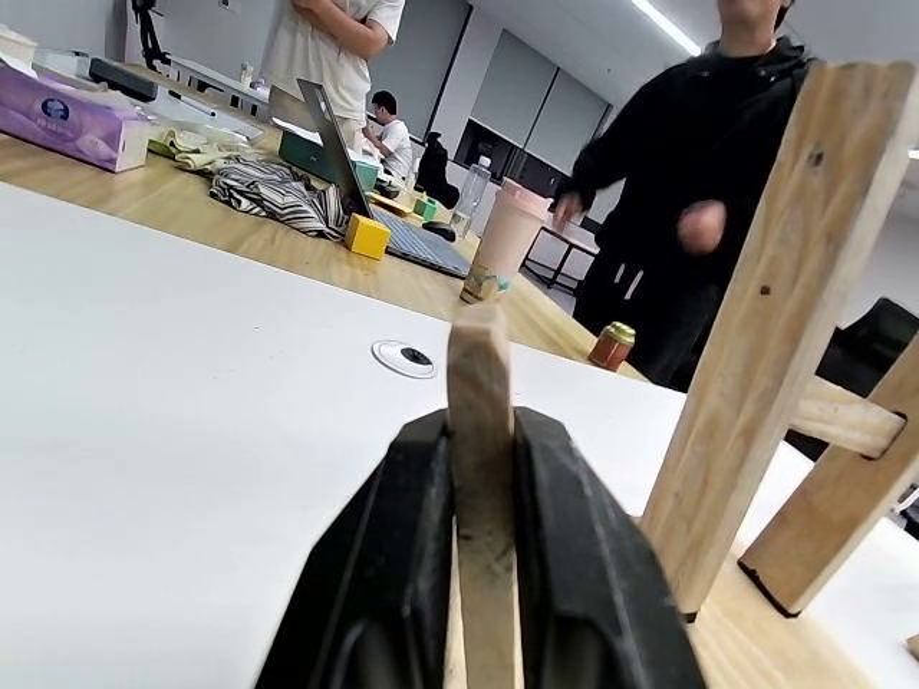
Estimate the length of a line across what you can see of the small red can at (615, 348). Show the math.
Actual span ≈ 5.3 cm
Opposite edges: (598, 338), (628, 355)
Apparent span = √((628 − 598)² + (355 − 338)²) = 34 px
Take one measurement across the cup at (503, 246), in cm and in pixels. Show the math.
Actual span ≈ 7.4 cm
Opposite edges: (482, 239), (526, 255)
Apparent span = √((526 − 482)² + (255 − 239)²) = 47 px
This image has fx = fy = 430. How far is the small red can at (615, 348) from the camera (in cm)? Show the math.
Distance from the camera = focal length × actual span / apparent span = 430 × 5.3 / 34 = 67.0 cm
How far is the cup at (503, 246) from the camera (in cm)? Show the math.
Distance from the camera = focal length × actual span / apparent span = 430 × 7.4 / 47 = 67.7 cm
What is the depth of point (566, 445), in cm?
7.7
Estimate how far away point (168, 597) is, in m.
0.151
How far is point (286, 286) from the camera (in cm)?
39.8
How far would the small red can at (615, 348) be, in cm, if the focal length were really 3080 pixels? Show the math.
Distance from the camera = focal length × actual span / apparent span = 3080 × 5.3 / 34 = 480.1 cm
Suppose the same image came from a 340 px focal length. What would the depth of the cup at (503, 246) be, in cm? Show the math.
Distance from the camera = focal length × actual span / apparent span = 340 × 7.4 / 47 = 53.5 cm
